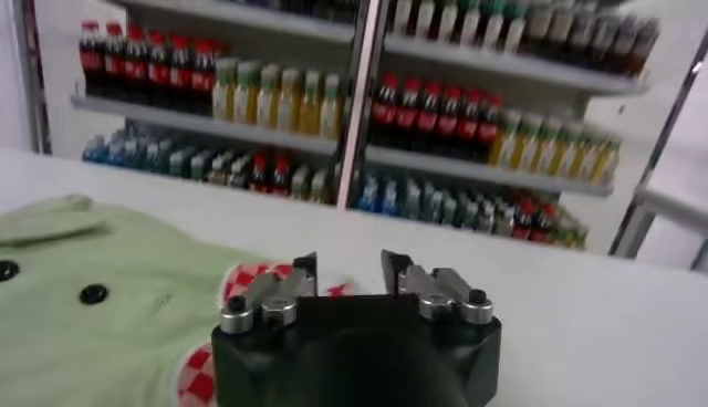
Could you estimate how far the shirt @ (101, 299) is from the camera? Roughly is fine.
225 mm
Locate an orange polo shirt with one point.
no orange polo shirt visible
